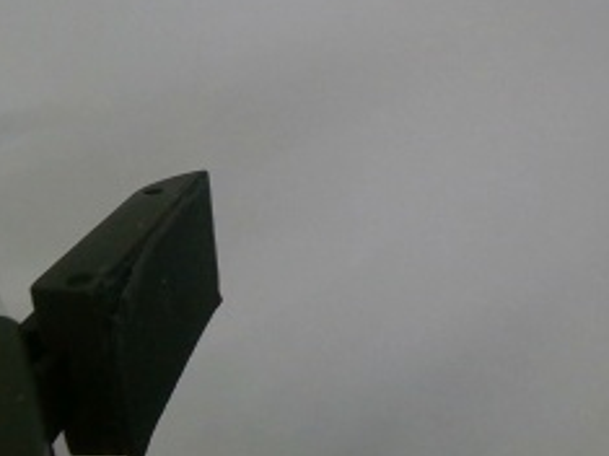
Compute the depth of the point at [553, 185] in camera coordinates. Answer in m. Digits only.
0.253
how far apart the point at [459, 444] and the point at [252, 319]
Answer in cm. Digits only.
9.2
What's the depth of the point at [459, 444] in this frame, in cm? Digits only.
21.2
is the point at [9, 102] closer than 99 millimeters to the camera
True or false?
False
